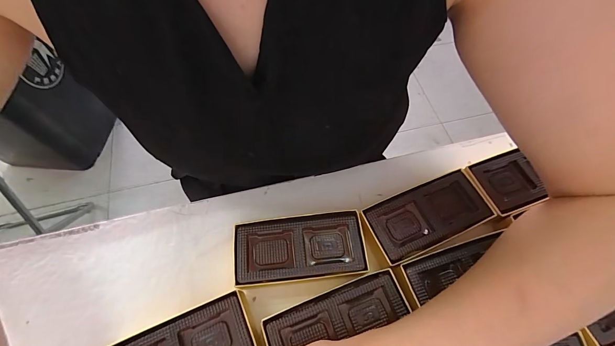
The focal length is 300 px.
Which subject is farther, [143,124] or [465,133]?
[465,133]

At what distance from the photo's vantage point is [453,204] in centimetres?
28.3

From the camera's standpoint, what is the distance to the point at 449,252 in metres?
0.263

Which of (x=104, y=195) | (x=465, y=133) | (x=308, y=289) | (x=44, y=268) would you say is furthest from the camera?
(x=465, y=133)

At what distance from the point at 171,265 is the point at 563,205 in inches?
12.59

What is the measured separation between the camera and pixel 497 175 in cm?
31.9

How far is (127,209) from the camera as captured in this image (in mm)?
1059

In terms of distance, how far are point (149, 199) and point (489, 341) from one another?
1120 millimetres

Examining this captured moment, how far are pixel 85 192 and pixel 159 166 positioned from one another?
270 mm

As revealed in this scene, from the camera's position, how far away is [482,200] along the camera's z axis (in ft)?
0.918

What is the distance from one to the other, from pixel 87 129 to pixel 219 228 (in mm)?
1103

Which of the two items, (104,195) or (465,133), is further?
(465,133)

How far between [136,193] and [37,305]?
0.908 m

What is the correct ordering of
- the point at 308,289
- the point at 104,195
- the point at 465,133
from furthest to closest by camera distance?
the point at 465,133 → the point at 104,195 → the point at 308,289

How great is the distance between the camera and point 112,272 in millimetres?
280

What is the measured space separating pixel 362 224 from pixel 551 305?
0.447 feet

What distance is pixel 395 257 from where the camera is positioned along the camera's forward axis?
25.8 centimetres

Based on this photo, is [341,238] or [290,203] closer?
[341,238]

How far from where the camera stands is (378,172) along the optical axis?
0.326 metres

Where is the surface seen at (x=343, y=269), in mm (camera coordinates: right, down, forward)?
(32, 83, 256)

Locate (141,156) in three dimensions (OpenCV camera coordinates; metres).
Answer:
(-0.654, -0.065, 1.162)

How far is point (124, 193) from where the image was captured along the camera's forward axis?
1.091m

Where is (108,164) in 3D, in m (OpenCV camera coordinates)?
(-0.778, -0.032, 1.153)
